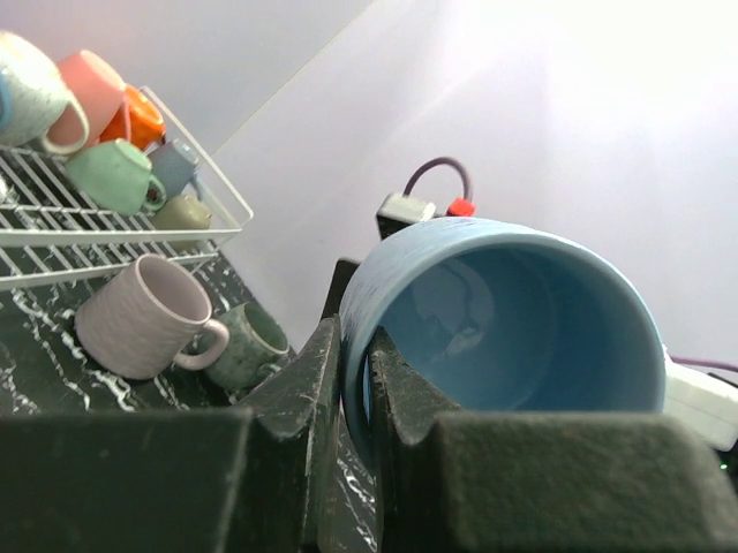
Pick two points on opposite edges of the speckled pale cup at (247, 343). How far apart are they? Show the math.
True size ≈ 11.0 cm
Opposite edges: (211, 380), (273, 318)
Size in the image = √((273 - 211)² + (380 - 318)²) = 88 px
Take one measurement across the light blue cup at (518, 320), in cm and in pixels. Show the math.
True size ≈ 8.5 cm
Opposite edges: (343, 354), (639, 297)
Size in the image = √((639 - 343)² + (354 - 297)²) = 301 px
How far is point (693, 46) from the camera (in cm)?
67.8
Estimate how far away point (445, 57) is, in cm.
79.6
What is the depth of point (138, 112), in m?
0.579
